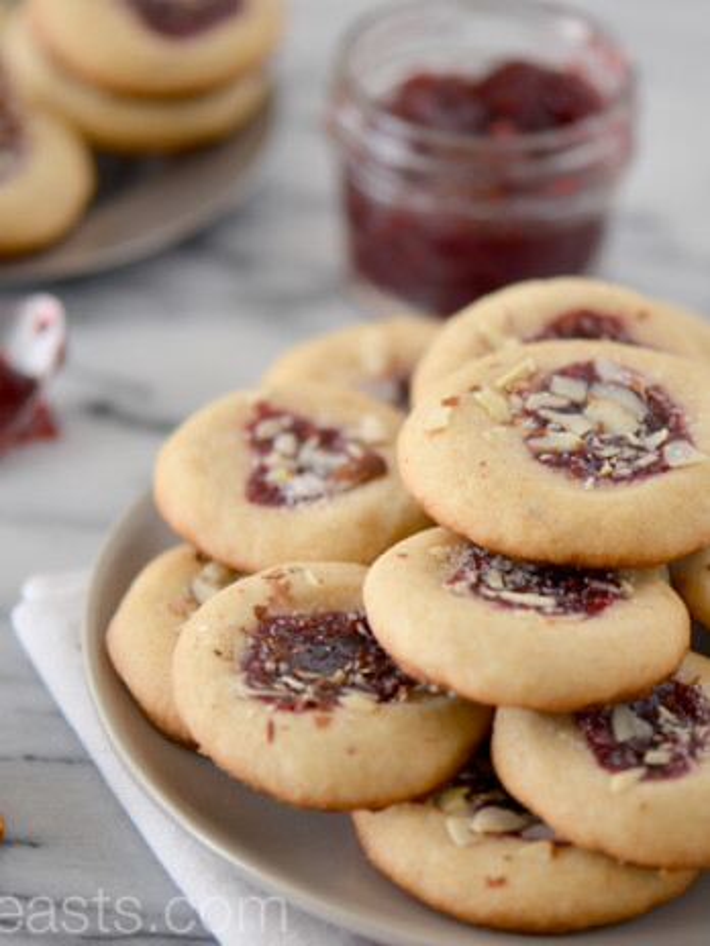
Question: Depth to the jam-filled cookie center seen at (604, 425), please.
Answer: ~32.4 cm

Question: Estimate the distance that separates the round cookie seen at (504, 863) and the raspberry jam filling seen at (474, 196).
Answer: ~19.3 cm

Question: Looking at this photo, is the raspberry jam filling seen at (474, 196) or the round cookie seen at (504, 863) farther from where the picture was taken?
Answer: the raspberry jam filling

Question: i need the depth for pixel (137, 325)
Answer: ~48.3 cm

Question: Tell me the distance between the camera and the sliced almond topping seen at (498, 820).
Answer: ~30.1 cm

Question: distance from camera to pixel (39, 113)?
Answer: ~49.3 cm

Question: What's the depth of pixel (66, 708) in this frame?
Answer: ~35.7 cm

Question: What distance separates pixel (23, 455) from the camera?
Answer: ~44.0 cm

